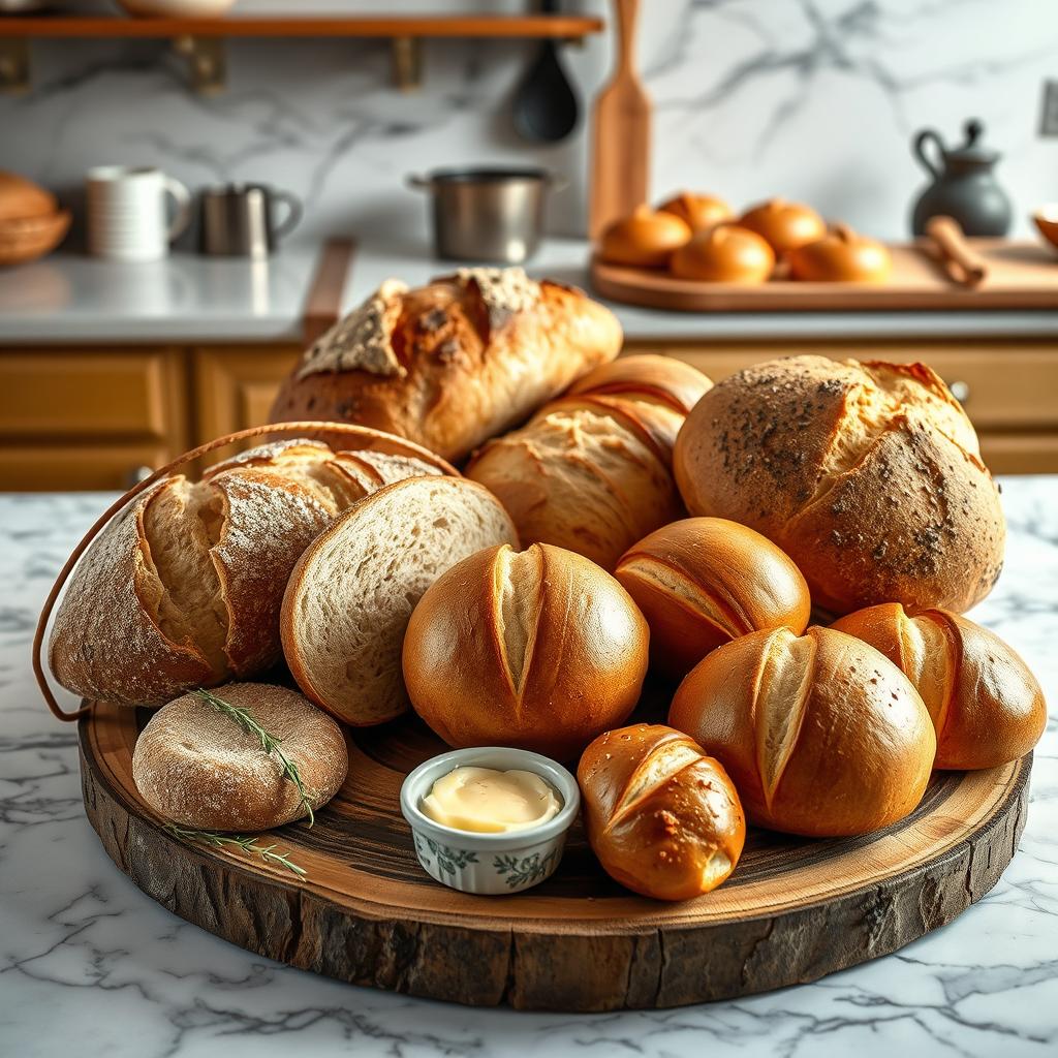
Question: To pick up the small round roll at pixel [810, 732], how wide is it across, in centimetres? A rough figure will do. Just the number.
Answer: 12

Question: To pick up the stainless steel pot, how wide is it across, in centimetres? A rough figure will do. Just the number.
Answer: 12

Question: Okay, and how long is the rustic wood slab tray at pixel [568, 911], in centimetres? A rough figure will do. Just the number.
Answer: 38

Question: Say how far the sliced bread loaf at pixel [378, 589] is from the stainless steel pot at pixel [487, 212]. [centimetres] A rough figure will do. Just the number.
Answer: 119

Question: What's the depth to the small round roll at pixel [810, 732], in centimetres? A rough figure will do. Just the number.
Answer: 89

